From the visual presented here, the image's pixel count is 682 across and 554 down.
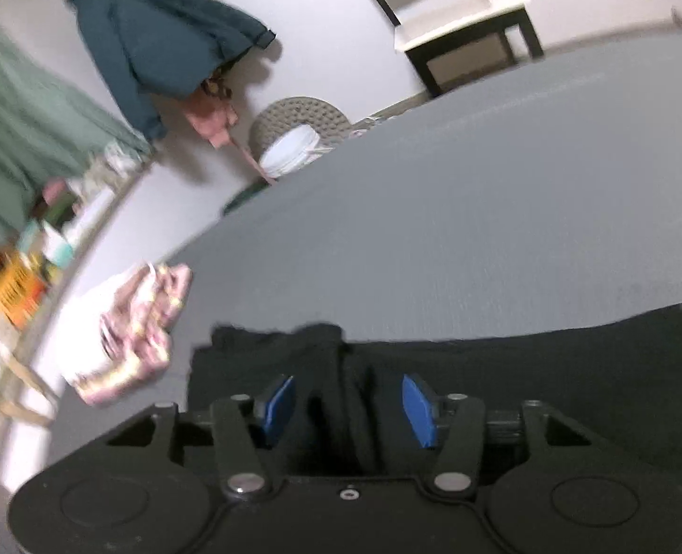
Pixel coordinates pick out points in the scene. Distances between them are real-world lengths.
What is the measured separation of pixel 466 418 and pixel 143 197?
134.0cm

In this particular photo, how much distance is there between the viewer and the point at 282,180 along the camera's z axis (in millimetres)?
433

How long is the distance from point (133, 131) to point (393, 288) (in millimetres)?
1362

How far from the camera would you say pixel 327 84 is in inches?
52.20

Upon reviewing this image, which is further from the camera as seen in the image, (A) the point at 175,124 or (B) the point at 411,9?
(A) the point at 175,124

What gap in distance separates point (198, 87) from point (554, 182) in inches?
50.72

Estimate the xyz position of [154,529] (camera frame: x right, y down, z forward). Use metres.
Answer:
(-0.028, 0.037, 0.037)

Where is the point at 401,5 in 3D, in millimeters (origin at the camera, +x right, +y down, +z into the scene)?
(209, -989, 986)

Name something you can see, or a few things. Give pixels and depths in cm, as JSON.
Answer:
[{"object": "black garment", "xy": [509, 374], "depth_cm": 13.1}, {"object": "bedcover", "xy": [486, 217], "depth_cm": 20.4}]

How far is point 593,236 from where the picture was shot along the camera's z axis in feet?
0.50

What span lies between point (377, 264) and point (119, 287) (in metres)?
0.33

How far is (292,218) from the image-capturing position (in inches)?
13.92

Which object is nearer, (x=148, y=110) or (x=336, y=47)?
(x=148, y=110)

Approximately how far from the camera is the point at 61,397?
645 mm

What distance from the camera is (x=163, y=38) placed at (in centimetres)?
87.6

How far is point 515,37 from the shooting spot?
0.99 metres

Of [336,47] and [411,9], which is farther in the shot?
[336,47]

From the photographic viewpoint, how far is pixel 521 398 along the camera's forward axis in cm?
12.0
